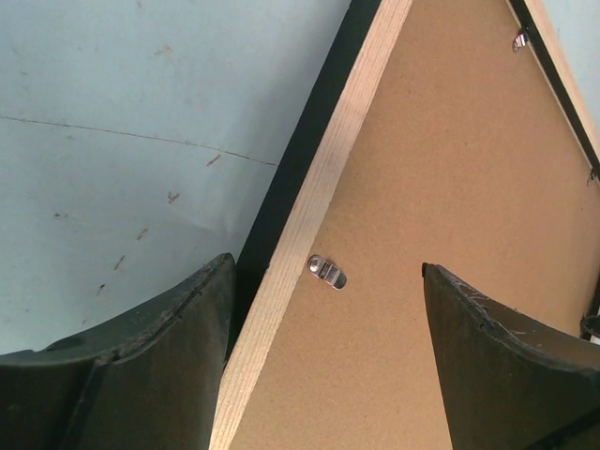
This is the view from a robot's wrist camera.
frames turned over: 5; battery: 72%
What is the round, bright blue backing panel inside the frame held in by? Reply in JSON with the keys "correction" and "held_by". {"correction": "The backing panel is brown with straight edges, not round and bright blue.", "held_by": "small metal clips"}
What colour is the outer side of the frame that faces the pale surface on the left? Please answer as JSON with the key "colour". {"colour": "black"}
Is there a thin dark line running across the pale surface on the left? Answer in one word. Yes
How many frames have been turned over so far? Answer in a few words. 5 frames
What's the range from the camera to point column 154, row 236? 0.137 m.
